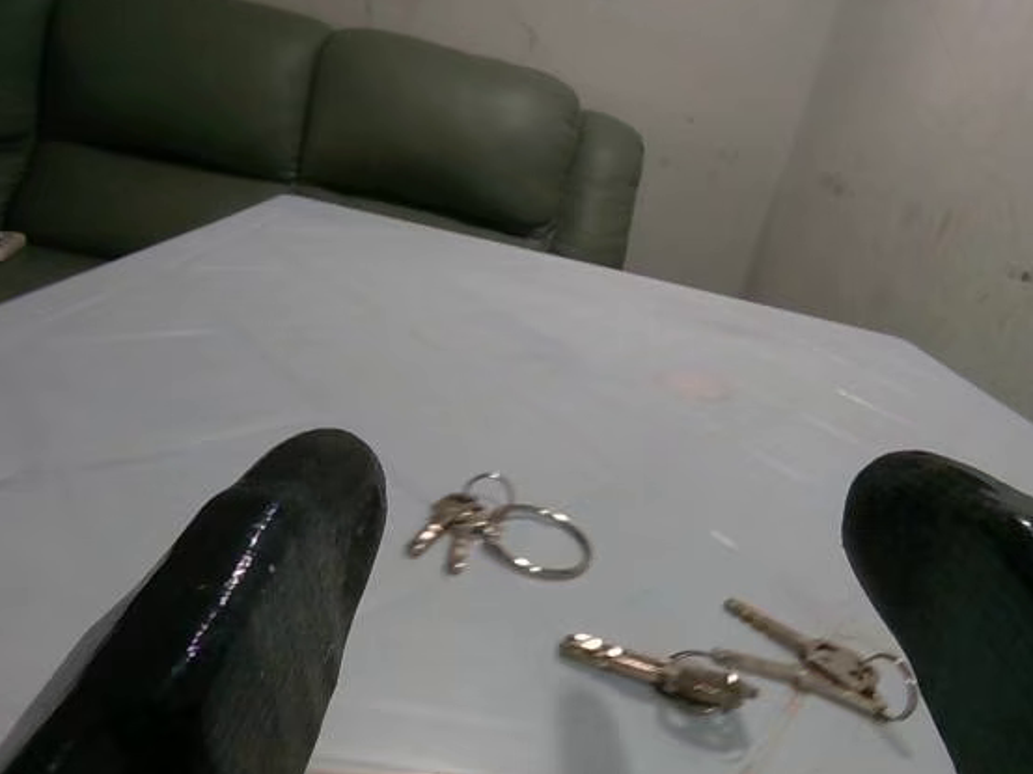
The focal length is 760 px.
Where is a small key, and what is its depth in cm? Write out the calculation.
Pixel: (705, 689)
Opposite edges: (581, 634), (740, 703)
Size in the image = √((740 − 581)² + (703 − 634)²) = 173 px
Real size ≈ 5.2 cm
Distance = focal length × real size / size in the image = 760 × 5.2 / 173 = 22.8 cm
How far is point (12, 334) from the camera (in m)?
0.335
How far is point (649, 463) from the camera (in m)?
0.390
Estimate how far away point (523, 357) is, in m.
0.504
